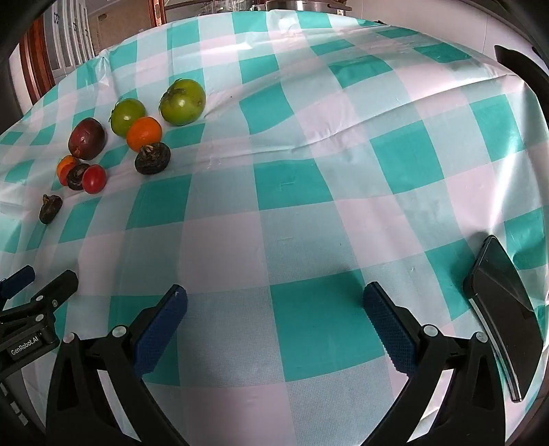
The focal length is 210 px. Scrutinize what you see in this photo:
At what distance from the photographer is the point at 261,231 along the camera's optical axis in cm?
14.0

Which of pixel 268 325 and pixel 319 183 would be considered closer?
pixel 268 325

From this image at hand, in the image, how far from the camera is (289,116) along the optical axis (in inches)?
7.62

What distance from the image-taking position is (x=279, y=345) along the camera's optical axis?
0.098m

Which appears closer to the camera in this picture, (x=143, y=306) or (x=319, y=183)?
(x=143, y=306)

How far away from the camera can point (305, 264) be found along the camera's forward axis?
0.410 feet

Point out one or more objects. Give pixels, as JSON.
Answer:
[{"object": "dark phone", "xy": [504, 315]}]

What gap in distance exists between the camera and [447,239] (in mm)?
129

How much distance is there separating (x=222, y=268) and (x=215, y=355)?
53 mm

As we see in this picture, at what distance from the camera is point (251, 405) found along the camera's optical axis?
0.078 metres

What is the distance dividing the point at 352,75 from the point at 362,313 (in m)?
0.200

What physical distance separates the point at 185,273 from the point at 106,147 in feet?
0.885

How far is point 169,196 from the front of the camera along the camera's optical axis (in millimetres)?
162

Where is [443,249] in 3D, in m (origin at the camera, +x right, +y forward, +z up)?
(0.127, 0.125, -0.016)

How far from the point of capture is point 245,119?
8.57 inches

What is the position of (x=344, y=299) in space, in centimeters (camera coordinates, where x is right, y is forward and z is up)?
(3.9, 11.1, -4.0)

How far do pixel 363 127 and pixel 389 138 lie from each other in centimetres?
2.5

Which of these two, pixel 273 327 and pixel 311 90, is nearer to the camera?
pixel 273 327
